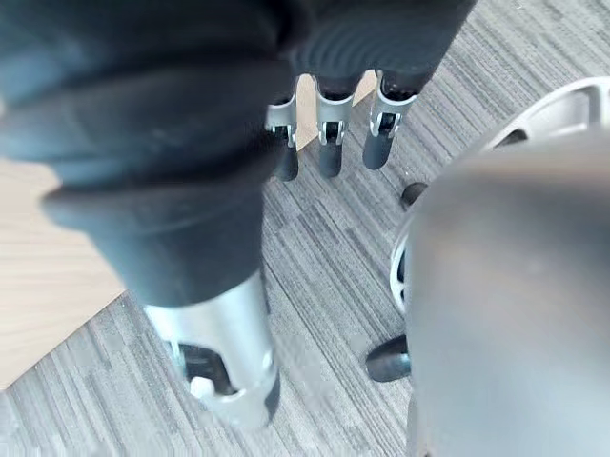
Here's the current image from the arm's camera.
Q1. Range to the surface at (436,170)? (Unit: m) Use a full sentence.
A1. Measured from the camera, the surface at (436,170) is 0.546 m away.

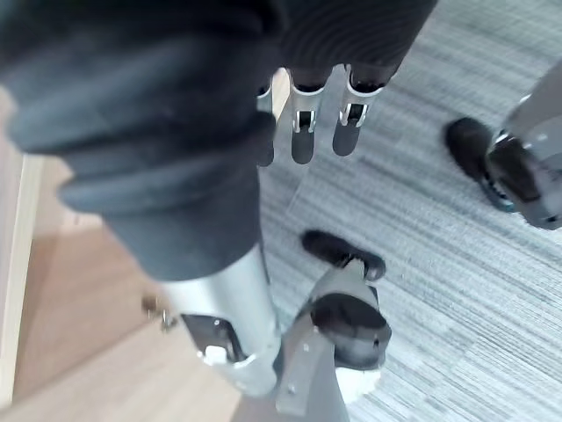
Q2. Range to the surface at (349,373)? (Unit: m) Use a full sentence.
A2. Measured from the camera, the surface at (349,373) is 0.248 m away.

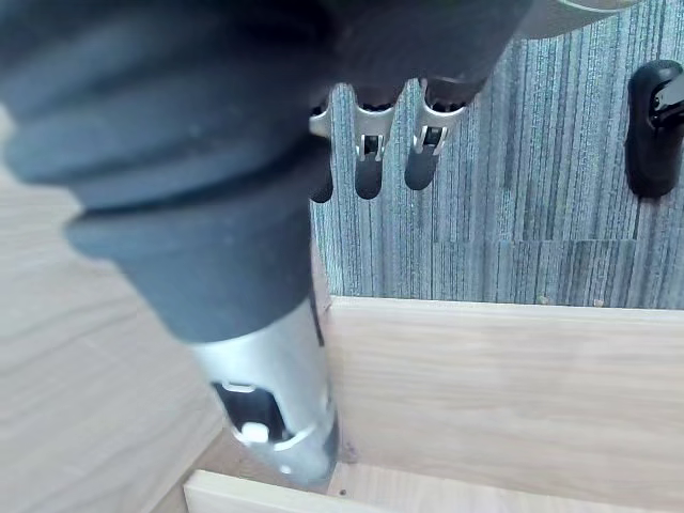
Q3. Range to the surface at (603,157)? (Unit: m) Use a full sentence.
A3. Measured from the camera, the surface at (603,157) is 0.489 m away.

